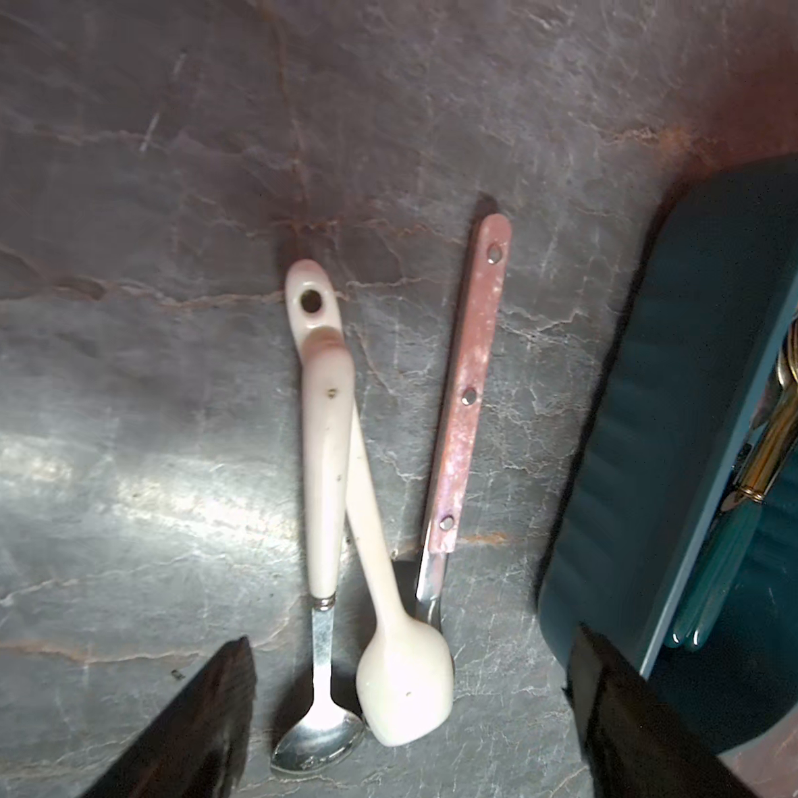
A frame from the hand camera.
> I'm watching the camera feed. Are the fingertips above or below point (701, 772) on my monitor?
above
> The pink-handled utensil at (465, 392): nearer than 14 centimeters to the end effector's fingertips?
yes
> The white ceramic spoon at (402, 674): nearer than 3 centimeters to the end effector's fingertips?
no
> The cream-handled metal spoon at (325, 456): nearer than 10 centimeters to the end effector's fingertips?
yes
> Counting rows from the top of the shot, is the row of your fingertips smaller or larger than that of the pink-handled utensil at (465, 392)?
larger
